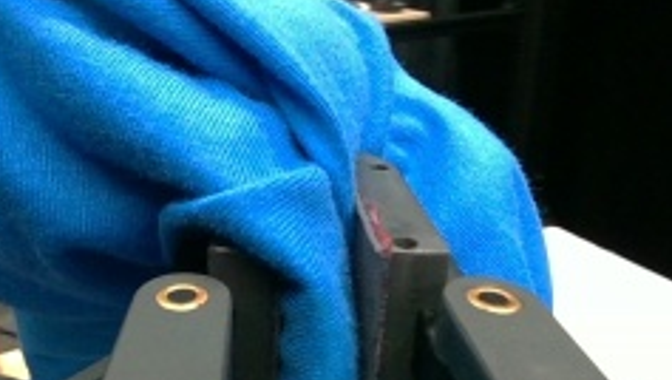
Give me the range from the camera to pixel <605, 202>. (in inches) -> 58.8 inches.
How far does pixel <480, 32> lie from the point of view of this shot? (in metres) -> 1.467 metres.
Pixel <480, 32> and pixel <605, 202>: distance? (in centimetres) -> 47.6 centimetres.
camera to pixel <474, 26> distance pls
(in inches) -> 53.8 inches.
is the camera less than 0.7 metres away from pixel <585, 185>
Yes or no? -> No.
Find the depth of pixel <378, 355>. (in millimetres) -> 84 millimetres.
